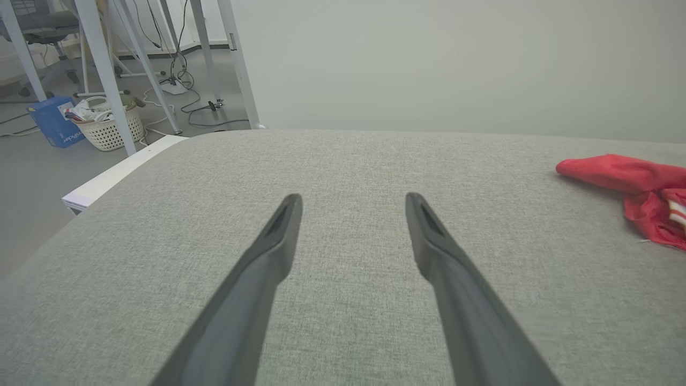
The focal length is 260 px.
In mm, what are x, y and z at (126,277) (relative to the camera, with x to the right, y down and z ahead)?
(-167, 72, 196)

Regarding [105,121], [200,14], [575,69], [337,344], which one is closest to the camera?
[337,344]

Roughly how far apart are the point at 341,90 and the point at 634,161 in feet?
1.596

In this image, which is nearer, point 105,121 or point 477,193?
point 477,193

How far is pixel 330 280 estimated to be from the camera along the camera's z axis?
18.3 cm

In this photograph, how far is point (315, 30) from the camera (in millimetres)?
517

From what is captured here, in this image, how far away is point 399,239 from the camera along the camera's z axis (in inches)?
8.14

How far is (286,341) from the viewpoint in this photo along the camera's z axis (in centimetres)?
15.4

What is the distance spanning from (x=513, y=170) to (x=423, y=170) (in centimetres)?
9.4

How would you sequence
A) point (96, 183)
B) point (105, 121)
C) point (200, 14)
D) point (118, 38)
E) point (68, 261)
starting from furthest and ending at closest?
point (118, 38)
point (200, 14)
point (105, 121)
point (96, 183)
point (68, 261)

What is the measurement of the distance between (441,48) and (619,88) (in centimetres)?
35.5

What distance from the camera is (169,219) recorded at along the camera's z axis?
24.4cm

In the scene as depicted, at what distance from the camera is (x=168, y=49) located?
2.320 m

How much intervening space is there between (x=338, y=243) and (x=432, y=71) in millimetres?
460

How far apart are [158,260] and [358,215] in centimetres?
16.7

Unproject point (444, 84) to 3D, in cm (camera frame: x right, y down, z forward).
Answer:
(20.7, -20.6, 53.8)

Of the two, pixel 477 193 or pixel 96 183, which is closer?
pixel 477 193

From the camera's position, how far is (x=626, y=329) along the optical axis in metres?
0.147

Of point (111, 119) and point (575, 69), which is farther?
point (111, 119)

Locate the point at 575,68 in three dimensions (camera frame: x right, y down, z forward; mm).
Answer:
(437, -219, 479)

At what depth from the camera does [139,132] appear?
1.153 metres

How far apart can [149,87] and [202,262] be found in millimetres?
2165

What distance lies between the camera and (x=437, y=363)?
0.466ft
